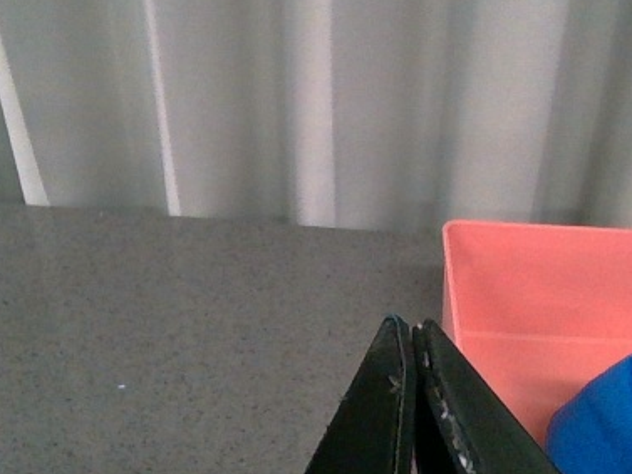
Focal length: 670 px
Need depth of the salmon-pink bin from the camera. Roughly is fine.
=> around 513mm
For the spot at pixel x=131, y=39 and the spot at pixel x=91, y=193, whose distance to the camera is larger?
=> the spot at pixel x=91, y=193
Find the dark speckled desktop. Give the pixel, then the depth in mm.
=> x=104, y=330, 555mm
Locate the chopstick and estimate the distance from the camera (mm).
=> not in frame
